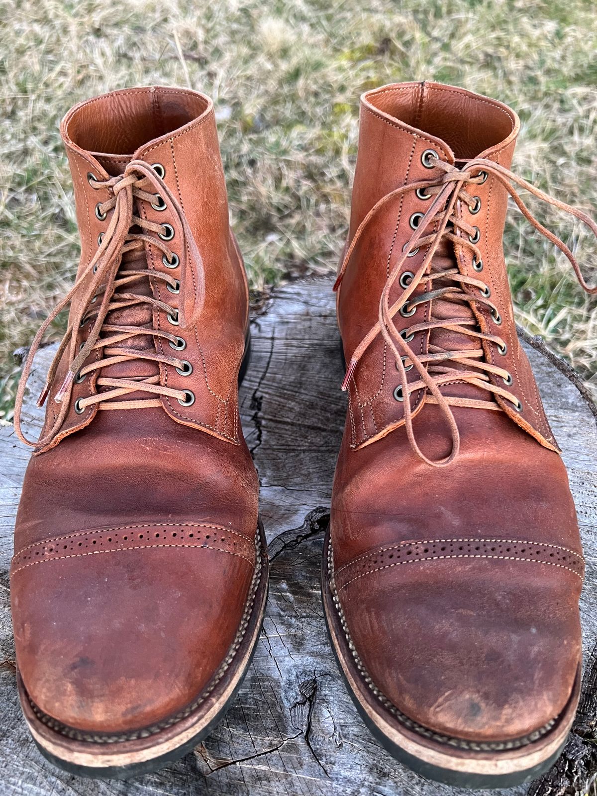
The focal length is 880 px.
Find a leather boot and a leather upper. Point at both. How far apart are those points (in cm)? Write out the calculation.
Leather boot: pixel (139, 455), depth ~ 36.9 cm
Leather upper: pixel (479, 513), depth ~ 35.4 cm
Gap in the image plane ~ 14.2 cm
Depth gap = 36.9 - 35.4 = 1.5 cm
Distance = sqrt(gap in the image plane**2 + depth gap**2) = sqrt(14.2**2 + 1.5**2) = 14.3 cm
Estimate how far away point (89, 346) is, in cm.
39.0
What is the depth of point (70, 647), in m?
0.325
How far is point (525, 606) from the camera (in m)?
0.332
